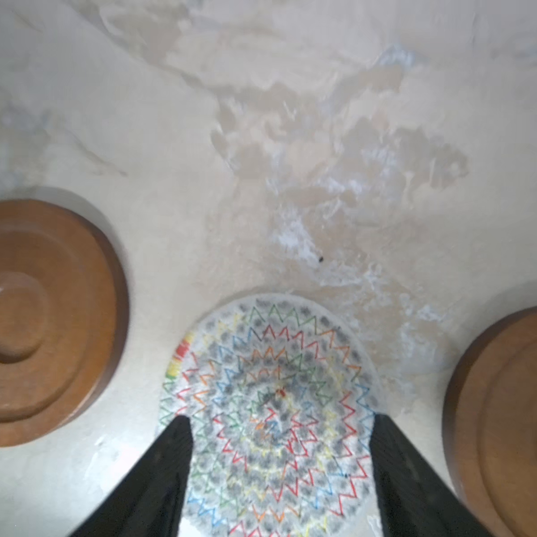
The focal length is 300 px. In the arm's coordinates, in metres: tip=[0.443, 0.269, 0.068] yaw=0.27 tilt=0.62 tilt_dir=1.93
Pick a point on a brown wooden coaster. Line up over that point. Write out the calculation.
Brown wooden coaster: pixel (16, 316)
Going straight down, the gripper lands at: (289, 402)
Gap right in the image ≈ -0.137 m
Gap up in the image ≈ 0.035 m
Image right, in the arm's axes = (cos(yaw), sin(yaw)) = (cos(0.27), sin(0.27)) = (0.964, 0.267)
Image up, in the arm's axes = (-sin(yaw), cos(yaw)) = (-0.267, 0.964)
Move = gap right * image right + gap up * image up = -0.137 * (0.964, 0.267) + 0.035 * (-0.267, 0.964) = (-0.141, -0.003) m
Target = tip + move = (0.443, 0.269) + (-0.141, -0.003) = (0.302, 0.266) m
Length of the move = sqrt((-0.141)^2 + (-0.003)^2) = 0.141 m
Lined up before moving (within 0.02 m)? 0.141 >= 0.02, so no
